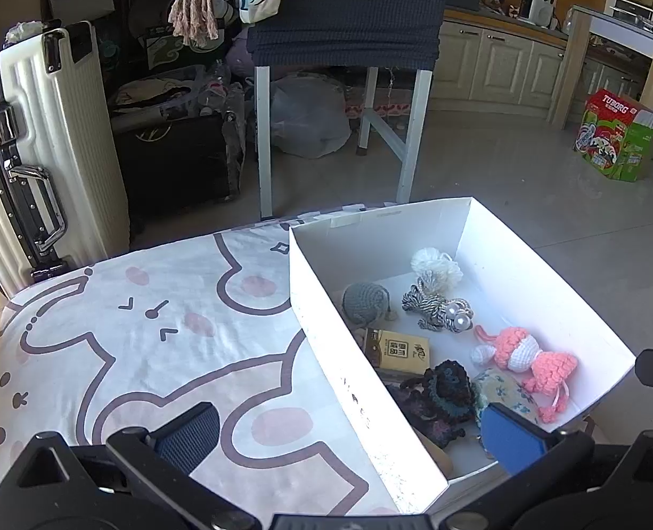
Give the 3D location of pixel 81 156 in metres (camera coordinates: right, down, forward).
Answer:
(-0.357, -0.168, 0.486)

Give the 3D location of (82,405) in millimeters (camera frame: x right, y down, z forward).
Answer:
(-287, 152, 377)

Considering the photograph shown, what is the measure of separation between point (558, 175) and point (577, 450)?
1577 millimetres

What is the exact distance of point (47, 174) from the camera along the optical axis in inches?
18.18

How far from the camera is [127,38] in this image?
41.16 inches

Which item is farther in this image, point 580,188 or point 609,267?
point 580,188

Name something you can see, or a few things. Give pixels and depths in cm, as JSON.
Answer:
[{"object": "white suitcase", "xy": [26, 149], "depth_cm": 42.4}, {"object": "pink crochet doll", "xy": [527, 356], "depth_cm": 40.3}, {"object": "white cardboard box", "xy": [383, 223], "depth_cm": 49.0}, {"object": "cartoon-print sheet", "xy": [138, 330], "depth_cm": 46.4}]

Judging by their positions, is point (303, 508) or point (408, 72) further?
point (408, 72)

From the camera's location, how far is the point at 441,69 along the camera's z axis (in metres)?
1.595

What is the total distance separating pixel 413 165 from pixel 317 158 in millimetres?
413

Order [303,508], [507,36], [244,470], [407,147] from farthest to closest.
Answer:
[507,36] > [407,147] > [244,470] > [303,508]

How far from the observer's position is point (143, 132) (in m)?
0.821

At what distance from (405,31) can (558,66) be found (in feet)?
5.498

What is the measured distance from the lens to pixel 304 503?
31.3 cm

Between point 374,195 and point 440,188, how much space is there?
21.7 cm

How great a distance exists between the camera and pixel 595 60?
177.5 cm

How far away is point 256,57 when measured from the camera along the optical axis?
68.5 cm

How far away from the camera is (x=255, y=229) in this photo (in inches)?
24.49
